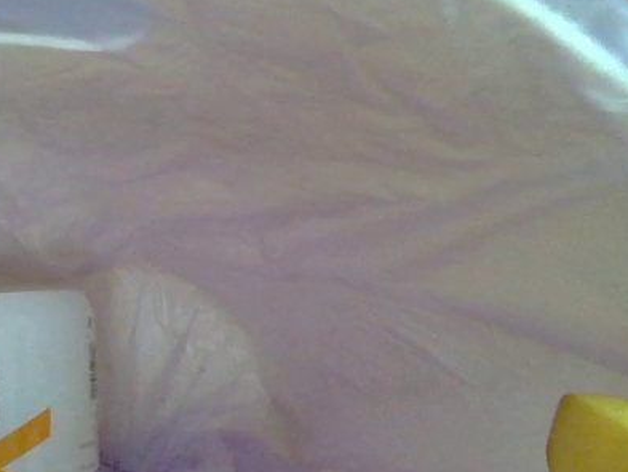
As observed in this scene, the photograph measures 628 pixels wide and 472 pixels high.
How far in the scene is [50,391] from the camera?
0.856 feet

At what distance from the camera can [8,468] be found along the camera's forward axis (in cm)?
24.6

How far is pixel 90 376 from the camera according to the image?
0.286m

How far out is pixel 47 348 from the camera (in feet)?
0.871

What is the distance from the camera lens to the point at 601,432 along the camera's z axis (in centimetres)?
8.9

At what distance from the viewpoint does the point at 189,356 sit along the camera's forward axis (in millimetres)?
325

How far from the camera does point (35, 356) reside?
260mm

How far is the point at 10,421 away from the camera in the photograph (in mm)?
249
